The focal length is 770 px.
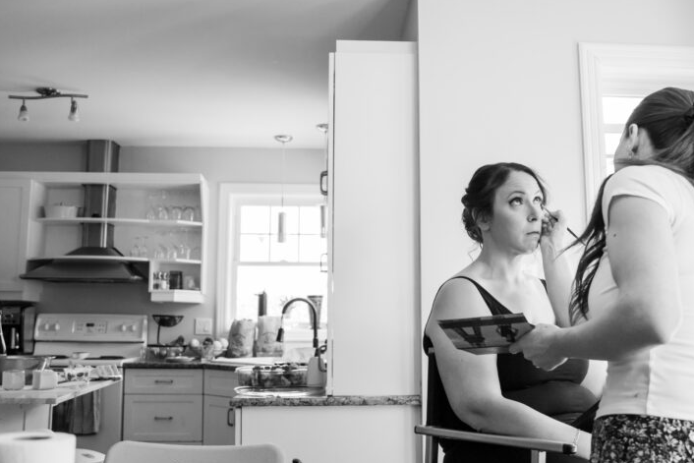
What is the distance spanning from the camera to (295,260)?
6.82 metres

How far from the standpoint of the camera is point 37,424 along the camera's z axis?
3.69 metres

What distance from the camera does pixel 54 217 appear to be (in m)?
6.40

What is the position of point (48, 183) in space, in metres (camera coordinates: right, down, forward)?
(-2.51, -0.41, 6.54)

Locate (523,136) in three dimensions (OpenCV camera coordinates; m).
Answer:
(0.77, -0.42, 3.31)

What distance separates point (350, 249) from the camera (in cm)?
322

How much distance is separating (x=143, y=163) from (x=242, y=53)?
8.43 ft

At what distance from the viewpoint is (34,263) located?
6.43m

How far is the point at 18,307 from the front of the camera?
6405 mm

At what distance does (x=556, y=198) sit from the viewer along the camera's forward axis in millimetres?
3255

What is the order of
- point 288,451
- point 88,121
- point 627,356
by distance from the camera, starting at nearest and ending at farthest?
point 627,356
point 288,451
point 88,121

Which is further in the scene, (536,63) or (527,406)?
(536,63)

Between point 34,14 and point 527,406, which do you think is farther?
point 34,14

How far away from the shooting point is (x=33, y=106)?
5.60 m

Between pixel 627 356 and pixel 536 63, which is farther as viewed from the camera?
pixel 536 63

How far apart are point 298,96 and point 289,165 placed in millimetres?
1500

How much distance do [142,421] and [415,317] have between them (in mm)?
3237

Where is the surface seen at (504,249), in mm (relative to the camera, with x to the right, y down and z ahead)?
(513, 57, 2470)

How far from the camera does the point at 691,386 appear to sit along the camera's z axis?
4.09ft

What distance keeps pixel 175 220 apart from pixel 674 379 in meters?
5.53

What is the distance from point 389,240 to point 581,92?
3.52ft

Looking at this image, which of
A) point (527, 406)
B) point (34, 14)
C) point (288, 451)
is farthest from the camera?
point (34, 14)

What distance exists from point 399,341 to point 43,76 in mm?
3160
